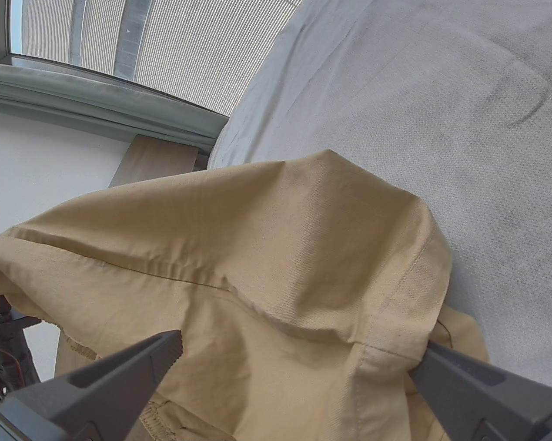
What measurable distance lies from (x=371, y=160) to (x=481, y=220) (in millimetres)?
115

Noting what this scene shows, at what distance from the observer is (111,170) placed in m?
1.081

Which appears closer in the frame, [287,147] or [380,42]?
[380,42]

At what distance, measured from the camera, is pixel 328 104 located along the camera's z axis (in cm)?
28.6

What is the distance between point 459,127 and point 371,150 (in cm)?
8.5

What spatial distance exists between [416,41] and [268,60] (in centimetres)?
74.9

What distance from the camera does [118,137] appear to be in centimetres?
116.2

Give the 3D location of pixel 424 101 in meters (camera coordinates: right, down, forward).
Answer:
(0.123, -0.100, 0.153)

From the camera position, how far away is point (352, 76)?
251mm

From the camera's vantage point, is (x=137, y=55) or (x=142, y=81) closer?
(x=137, y=55)

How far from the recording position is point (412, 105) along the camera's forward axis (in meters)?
0.163

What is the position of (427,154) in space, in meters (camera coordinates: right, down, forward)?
(0.114, -0.051, 0.146)

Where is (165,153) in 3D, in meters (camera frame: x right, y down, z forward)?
(-0.641, -0.384, 1.202)

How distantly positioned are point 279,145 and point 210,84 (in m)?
0.967

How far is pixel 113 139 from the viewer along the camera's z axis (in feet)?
3.846

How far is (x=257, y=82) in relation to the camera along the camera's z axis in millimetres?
794

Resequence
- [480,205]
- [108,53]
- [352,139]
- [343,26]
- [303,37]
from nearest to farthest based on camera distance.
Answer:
[480,205]
[352,139]
[343,26]
[303,37]
[108,53]

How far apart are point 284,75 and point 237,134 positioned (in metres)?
0.328

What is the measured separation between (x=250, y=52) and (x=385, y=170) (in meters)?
1.109

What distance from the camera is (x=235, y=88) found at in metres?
1.103

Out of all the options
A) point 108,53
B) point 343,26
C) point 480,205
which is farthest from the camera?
point 108,53

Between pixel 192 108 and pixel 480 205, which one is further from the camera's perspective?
pixel 192 108

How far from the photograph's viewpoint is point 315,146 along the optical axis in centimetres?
29.3
